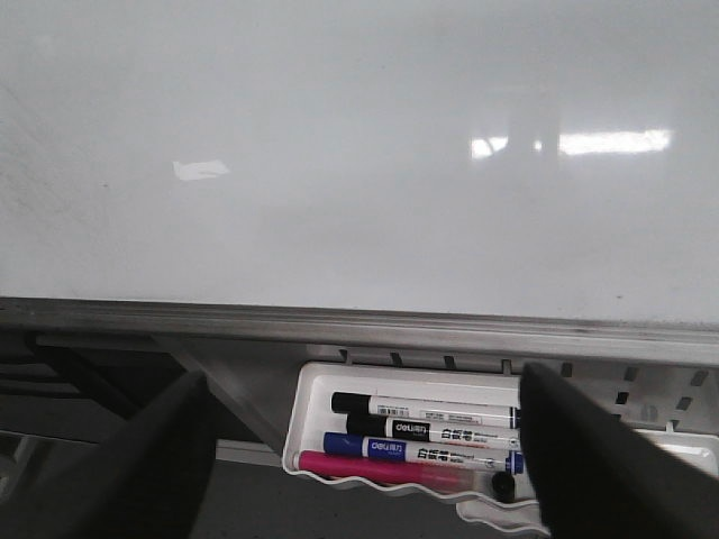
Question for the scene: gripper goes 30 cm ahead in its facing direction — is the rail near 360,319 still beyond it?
no
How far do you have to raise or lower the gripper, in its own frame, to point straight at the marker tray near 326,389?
18.7 cm down
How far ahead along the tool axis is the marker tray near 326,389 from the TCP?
28.4 cm
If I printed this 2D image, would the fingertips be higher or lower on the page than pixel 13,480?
higher
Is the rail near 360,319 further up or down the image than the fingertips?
up
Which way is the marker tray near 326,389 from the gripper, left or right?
left
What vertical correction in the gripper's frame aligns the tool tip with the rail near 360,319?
6.1 cm down
